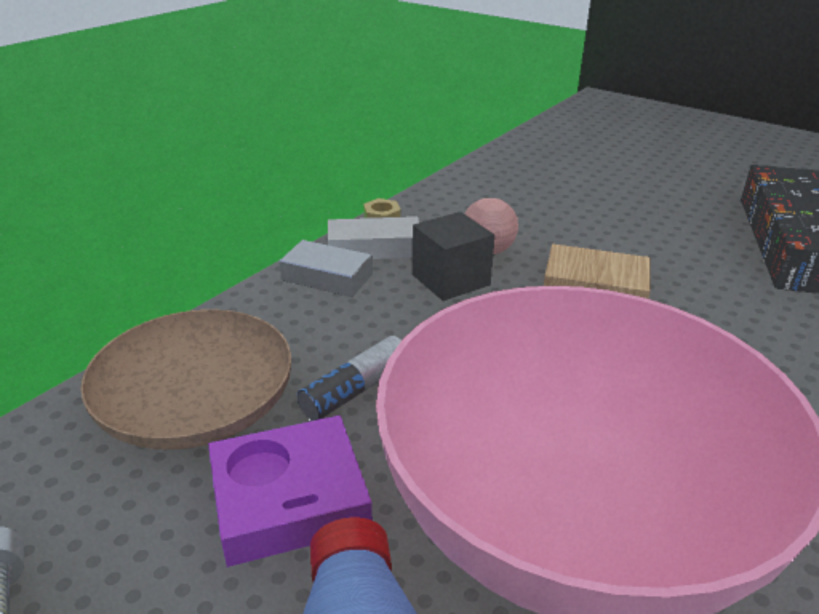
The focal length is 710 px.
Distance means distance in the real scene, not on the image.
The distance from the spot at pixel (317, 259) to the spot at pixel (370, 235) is 4.7cm.
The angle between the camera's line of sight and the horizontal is 34 degrees.
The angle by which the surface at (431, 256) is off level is 90 degrees.
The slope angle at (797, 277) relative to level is 90 degrees.
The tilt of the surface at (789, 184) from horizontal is 0 degrees.
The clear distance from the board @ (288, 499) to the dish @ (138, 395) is 0.4cm.
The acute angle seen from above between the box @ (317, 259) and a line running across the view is 22 degrees.
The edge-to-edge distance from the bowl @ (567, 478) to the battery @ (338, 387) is 5.1cm.
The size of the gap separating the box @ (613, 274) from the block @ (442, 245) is 3.4cm.
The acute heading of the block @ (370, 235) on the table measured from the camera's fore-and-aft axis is 84 degrees.
